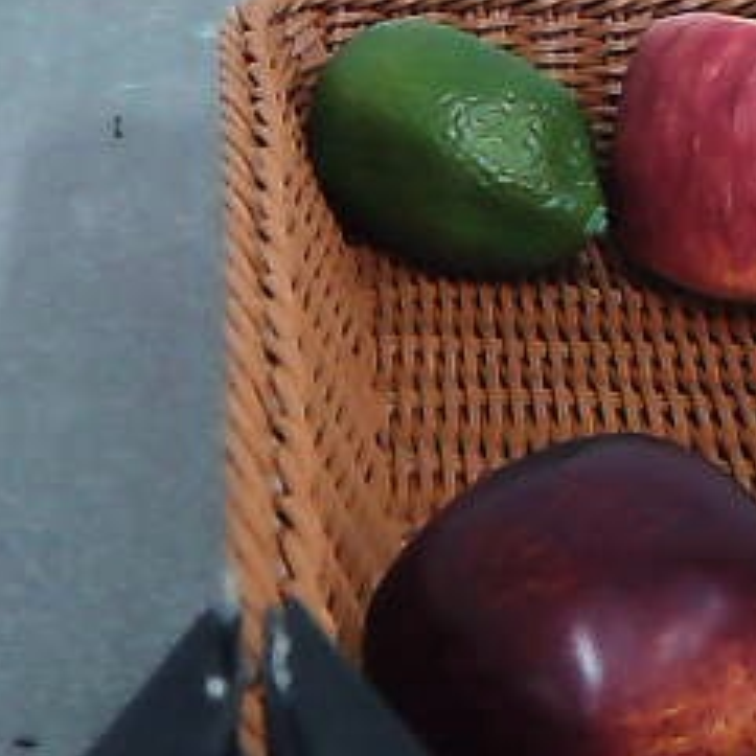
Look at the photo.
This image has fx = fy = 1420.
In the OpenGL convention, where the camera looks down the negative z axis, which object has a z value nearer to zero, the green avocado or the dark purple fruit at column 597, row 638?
the dark purple fruit
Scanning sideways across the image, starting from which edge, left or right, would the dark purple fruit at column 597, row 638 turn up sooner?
right
